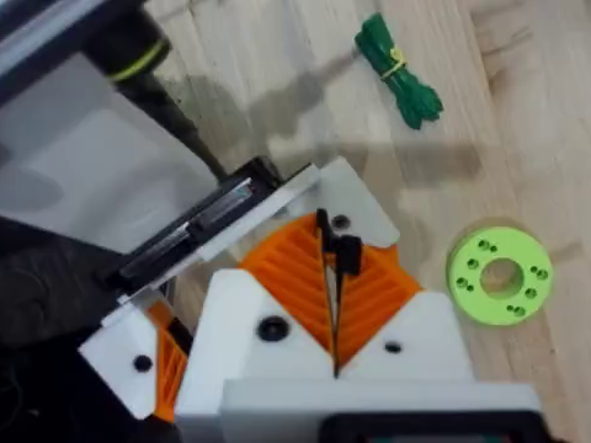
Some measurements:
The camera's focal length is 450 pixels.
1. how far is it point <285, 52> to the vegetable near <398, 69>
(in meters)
Straight line: 0.100 meters.
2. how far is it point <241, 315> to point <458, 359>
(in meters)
Straight line: 0.070 meters.
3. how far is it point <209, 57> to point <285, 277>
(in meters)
Straight line: 0.290 meters.
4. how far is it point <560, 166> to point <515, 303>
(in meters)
Straight line: 0.126 meters.
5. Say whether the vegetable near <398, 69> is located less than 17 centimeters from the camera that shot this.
no
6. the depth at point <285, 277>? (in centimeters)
Depth: 17.0 centimeters.
